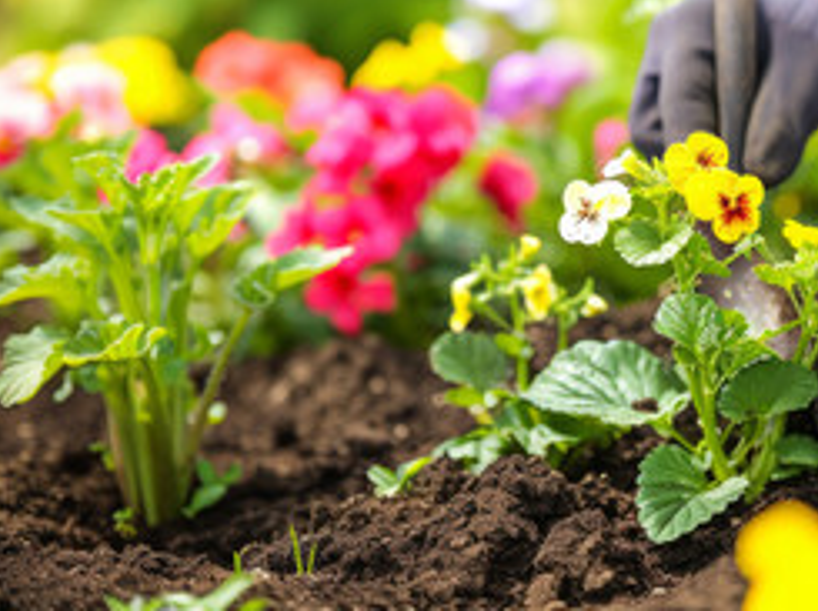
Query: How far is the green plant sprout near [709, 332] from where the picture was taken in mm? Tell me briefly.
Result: Estimated at 957 mm.
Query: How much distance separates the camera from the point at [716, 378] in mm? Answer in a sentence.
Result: It's about 987 mm away.
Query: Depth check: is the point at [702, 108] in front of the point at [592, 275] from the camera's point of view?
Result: Yes
